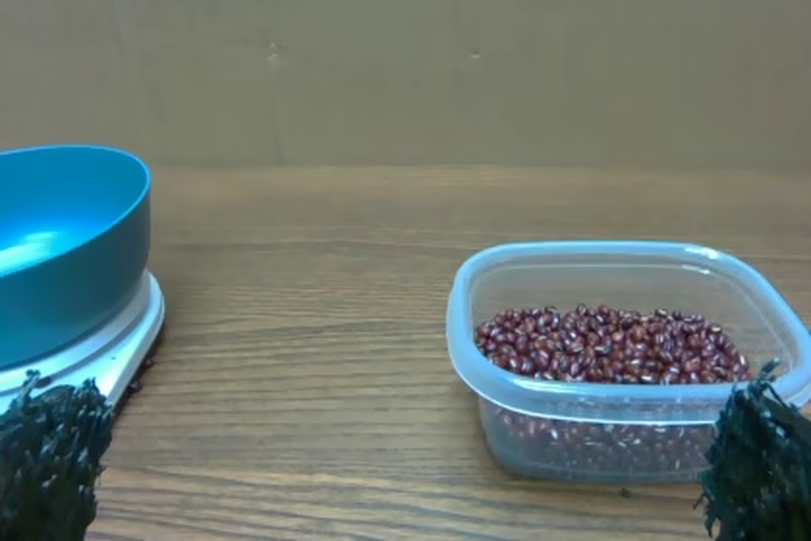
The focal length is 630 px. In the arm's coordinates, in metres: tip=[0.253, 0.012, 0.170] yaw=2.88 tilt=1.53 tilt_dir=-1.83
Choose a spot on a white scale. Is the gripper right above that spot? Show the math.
White scale: at (114, 354)
Spot straight below the gripper: below the picture
Error right in the picture ≈ -0.172 m
Error up in the picture ≈ 0.198 m
Picture right, in the arm's axes = (cos(yaw), sin(yaw)) = (cos(2.88), sin(2.88)) = (-0.966, 0.259)
Picture up, in the arm's axes = (-sin(yaw), cos(yaw)) = (-0.259, -0.966)
Move = error right * picture right + error up * picture up = -0.172 * (-0.966, 0.259) + 0.198 * (-0.259, -0.966) = (0.115, -0.236) m
Goal = tip + move = (0.253, 0.012) + (0.115, -0.236) = (0.368, -0.224) m
Distance to move = sqrt(0.115^2 + (-0.236)^2) = 0.263 m
Lined up (within 0.02 m)? 0.263 >= 0.02, so no
